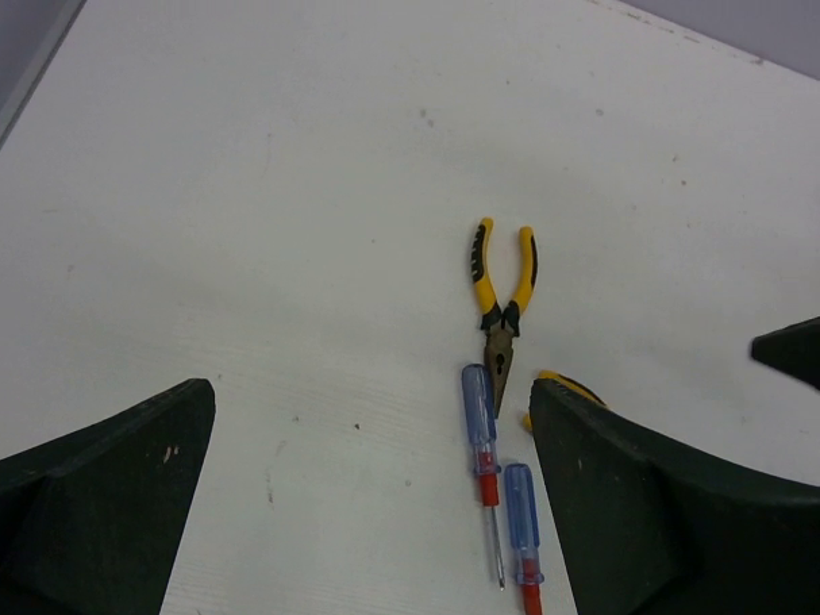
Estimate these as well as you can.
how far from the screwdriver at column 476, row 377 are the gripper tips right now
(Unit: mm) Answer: 253
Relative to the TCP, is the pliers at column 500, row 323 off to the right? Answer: yes
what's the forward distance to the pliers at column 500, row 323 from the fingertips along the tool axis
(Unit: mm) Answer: 184
